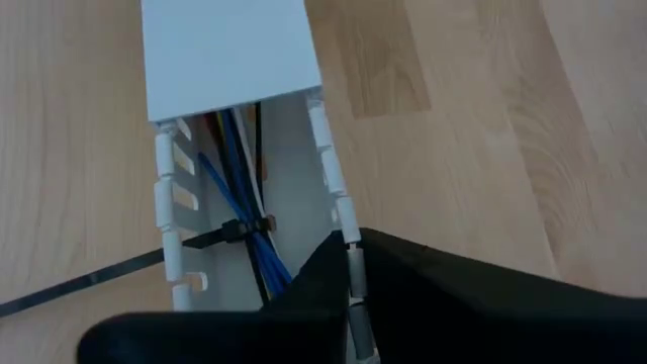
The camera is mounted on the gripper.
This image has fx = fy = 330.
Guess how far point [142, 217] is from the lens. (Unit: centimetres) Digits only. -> 14.6
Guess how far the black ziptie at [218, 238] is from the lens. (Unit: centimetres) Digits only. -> 12.7
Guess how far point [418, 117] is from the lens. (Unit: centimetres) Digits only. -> 17.1
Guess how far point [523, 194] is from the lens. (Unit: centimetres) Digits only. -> 16.4
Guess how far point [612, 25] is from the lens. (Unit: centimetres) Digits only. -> 20.0
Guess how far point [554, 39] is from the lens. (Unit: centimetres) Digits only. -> 19.3
